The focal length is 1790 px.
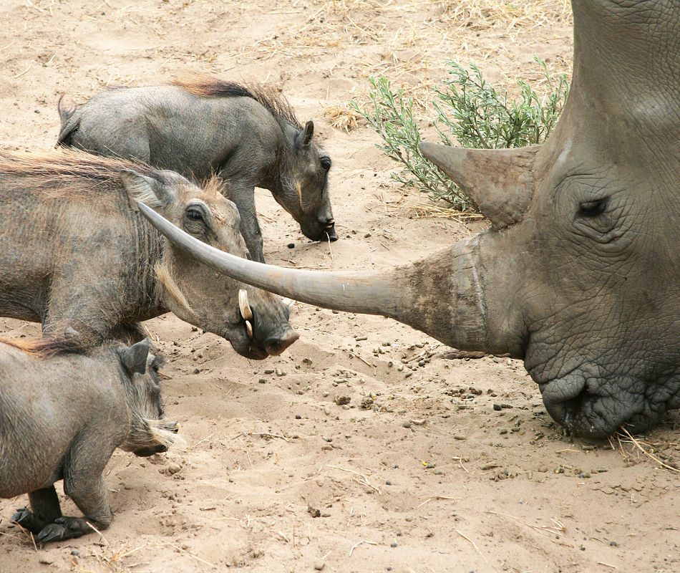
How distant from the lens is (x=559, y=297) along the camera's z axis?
801cm

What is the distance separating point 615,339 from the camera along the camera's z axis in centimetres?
798

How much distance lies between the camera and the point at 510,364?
11.0 meters

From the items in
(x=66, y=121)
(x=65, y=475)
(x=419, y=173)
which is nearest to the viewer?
(x=65, y=475)

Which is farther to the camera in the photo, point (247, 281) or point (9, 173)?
point (9, 173)

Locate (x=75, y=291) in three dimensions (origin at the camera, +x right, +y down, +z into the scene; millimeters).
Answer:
(-1340, 24, 9062)

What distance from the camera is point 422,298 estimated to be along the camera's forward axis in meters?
8.16

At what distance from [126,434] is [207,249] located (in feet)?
2.97

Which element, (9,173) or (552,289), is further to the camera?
(9,173)

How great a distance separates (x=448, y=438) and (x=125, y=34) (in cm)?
1299

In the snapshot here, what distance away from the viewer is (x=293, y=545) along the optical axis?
721 cm

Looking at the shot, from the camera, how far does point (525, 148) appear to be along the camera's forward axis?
8469 mm

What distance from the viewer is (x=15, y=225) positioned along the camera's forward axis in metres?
9.22

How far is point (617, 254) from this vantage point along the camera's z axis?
25.5ft

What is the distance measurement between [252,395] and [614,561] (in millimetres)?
3964

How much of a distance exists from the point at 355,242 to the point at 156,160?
2.54m

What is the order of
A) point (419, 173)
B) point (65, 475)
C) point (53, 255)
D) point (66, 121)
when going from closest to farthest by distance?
1. point (65, 475)
2. point (53, 255)
3. point (66, 121)
4. point (419, 173)

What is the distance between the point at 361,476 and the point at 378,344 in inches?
136

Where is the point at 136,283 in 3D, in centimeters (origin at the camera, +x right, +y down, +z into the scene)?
(-108, -2, 947)

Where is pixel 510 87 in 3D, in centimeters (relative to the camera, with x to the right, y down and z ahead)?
(183, -214, 1920)

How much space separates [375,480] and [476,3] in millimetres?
14750

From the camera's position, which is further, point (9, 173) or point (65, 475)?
point (9, 173)

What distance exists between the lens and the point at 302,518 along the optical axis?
770 centimetres
